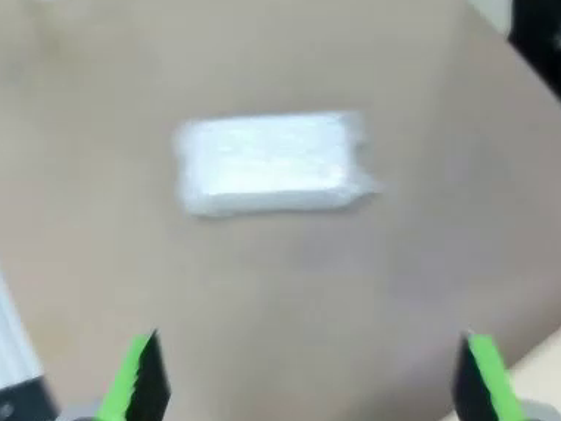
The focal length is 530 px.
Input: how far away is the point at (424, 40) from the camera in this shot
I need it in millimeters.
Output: 540 millimeters or so.
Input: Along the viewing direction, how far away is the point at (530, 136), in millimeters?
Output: The depth is 500 millimeters.
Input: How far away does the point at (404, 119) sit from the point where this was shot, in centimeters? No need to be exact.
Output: It's 52 centimeters away.
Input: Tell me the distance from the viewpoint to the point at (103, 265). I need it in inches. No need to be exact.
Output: The depth is 20 inches.
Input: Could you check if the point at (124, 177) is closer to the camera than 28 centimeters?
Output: No
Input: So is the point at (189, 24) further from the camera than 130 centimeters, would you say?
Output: No
